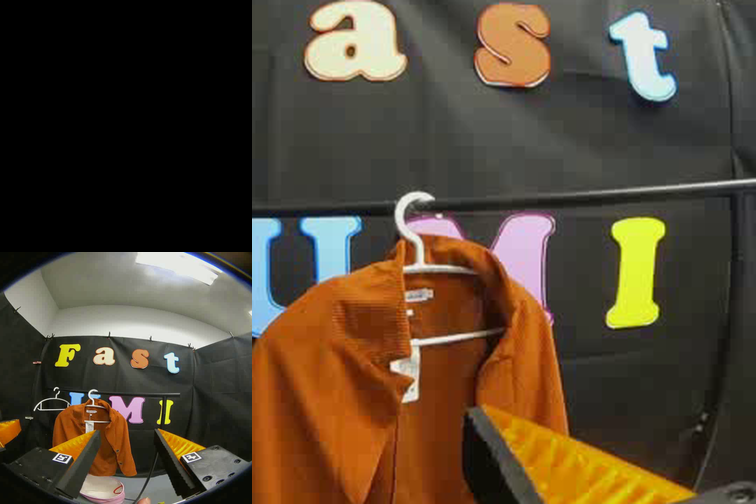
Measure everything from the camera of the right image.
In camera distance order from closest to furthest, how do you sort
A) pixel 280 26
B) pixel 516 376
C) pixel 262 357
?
pixel 262 357 < pixel 516 376 < pixel 280 26

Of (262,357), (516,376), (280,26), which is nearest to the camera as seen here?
(262,357)

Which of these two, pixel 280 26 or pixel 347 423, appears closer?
pixel 347 423

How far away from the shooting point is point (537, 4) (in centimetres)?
112.3

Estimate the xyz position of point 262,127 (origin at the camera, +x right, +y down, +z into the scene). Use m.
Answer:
(-0.519, -0.305, 0.992)

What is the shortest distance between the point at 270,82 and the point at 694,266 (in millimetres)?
1147

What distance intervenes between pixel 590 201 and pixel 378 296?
249 millimetres

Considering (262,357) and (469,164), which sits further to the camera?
(469,164)

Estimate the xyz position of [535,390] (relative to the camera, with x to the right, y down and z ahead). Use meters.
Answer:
(0.047, 0.193, 0.617)

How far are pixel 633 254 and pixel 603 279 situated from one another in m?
0.097

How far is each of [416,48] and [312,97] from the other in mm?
276

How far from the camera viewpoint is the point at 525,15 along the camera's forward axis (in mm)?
1120

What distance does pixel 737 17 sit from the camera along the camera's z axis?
118.9 cm

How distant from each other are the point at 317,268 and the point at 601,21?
95.1 cm

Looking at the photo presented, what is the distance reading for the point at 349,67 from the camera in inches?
41.19

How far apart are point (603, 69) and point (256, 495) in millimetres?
1170

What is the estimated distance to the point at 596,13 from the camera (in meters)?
1.145

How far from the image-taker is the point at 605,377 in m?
1.221

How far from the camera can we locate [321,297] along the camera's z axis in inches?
19.63

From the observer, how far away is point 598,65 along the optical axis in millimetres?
1153

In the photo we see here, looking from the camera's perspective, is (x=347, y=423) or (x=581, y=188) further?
(x=581, y=188)

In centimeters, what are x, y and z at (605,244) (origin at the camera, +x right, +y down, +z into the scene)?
(24.1, -1.3, 119.1)

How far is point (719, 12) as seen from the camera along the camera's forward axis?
1218 millimetres
